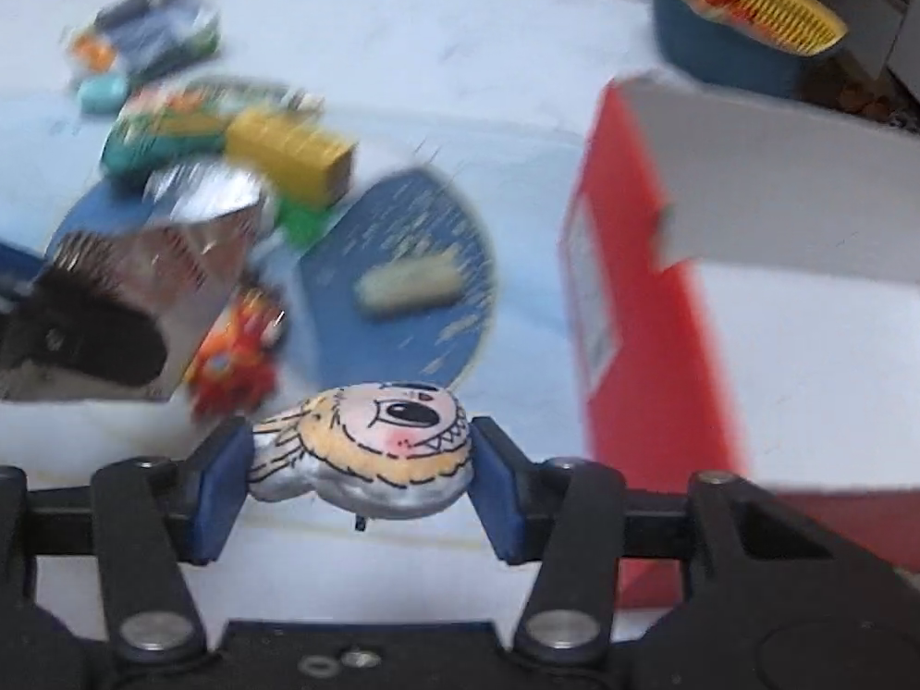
Quick one: is the toy located at (297, 155) under 3 centimetres wide?
A: Yes
B: No
B: No
How long does the toy located at (297, 155) measure from end to end?
A: 18.0 centimetres
B: 27.5 centimetres
C: 7.6 centimetres
D: 11.7 centimetres
C: 7.6 centimetres
the depth at the toy located at (297, 155)?
A: 72.6 centimetres
B: 37.3 centimetres
C: 19.2 centimetres
B: 37.3 centimetres
